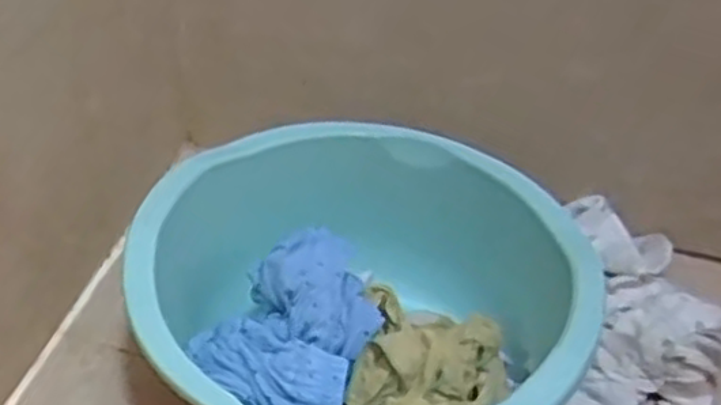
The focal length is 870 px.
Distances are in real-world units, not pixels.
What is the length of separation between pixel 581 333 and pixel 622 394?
190 millimetres

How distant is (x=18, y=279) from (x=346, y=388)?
0.30 meters

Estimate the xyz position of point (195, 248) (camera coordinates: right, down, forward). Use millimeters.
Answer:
(-171, 47, 888)

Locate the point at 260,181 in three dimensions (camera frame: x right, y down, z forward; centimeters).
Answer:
(-9.8, -2.1, 84.6)

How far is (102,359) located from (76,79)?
0.860 feet

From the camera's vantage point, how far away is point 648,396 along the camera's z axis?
31.57 inches

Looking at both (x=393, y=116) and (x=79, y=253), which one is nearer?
(x=79, y=253)

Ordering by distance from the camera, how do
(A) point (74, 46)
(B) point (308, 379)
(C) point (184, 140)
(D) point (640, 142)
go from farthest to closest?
(C) point (184, 140) → (D) point (640, 142) → (A) point (74, 46) → (B) point (308, 379)

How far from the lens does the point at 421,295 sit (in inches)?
34.33

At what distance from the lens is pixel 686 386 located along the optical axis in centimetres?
80.1

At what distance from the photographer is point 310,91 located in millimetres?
974

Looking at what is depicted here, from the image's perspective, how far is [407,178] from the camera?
83.7 centimetres

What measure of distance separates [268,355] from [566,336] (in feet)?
0.73

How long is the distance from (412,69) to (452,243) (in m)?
0.20

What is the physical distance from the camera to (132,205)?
90.6 cm

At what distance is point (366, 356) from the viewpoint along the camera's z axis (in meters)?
0.67

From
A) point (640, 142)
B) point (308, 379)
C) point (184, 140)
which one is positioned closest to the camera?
point (308, 379)

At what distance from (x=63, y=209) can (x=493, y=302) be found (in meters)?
0.41

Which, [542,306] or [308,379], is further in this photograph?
[542,306]

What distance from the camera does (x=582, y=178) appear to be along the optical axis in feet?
3.15

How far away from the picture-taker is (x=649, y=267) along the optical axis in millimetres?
926

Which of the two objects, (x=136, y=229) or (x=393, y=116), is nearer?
(x=136, y=229)

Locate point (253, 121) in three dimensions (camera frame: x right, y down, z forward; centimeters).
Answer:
(-12.5, -9.4, 100.9)
